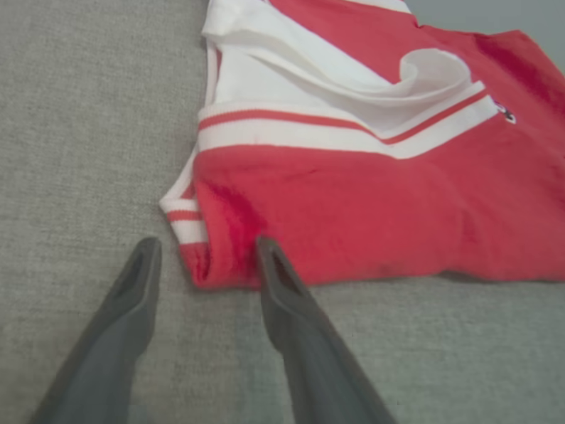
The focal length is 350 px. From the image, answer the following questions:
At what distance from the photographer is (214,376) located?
9.5 centimetres

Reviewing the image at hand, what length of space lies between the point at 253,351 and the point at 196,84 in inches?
4.33

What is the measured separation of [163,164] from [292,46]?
8.5cm

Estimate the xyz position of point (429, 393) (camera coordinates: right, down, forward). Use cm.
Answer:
(5.1, 6.4, 13.1)

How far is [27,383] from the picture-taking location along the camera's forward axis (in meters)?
0.071

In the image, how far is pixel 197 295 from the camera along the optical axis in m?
0.102

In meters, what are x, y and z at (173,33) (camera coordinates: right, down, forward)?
(-0.051, -0.084, 0.159)

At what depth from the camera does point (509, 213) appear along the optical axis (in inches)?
7.13

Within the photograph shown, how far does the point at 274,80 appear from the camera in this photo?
0.158 m

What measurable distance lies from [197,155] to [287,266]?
50 millimetres

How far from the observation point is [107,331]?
0.218ft

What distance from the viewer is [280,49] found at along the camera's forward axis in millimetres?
161

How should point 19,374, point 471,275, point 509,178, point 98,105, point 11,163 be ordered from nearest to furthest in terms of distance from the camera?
point 19,374 < point 11,163 < point 98,105 < point 471,275 < point 509,178

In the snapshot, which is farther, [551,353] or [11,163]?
[551,353]

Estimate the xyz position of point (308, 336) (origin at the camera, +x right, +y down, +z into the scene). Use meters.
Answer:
(0.005, 0.027, 0.076)

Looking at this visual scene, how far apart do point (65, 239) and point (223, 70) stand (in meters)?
0.100

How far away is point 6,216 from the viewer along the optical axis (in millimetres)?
84

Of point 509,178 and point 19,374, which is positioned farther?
point 509,178

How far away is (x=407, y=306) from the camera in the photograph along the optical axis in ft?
0.471

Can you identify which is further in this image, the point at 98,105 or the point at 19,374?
the point at 98,105

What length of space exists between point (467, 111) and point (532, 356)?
0.381 ft

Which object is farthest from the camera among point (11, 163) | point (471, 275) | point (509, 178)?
point (509, 178)

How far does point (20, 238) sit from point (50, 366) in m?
0.035
